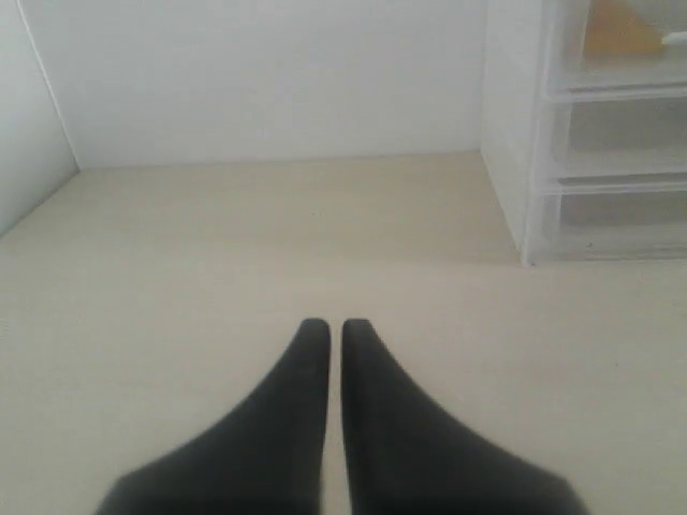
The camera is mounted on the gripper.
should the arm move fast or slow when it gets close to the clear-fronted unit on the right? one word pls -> Slow
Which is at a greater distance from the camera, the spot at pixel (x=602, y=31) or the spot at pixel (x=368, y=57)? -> the spot at pixel (x=368, y=57)
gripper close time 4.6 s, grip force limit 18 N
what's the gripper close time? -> The gripper close time is 4.6 s.
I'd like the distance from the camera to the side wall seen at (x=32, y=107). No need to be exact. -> about 65 cm
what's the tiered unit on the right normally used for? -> It's normally used for storing small items.
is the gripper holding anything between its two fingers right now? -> No, there's nothing between the fingers.
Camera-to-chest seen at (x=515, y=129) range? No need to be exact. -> about 45 cm
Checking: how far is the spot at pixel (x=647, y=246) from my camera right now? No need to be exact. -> about 44 cm
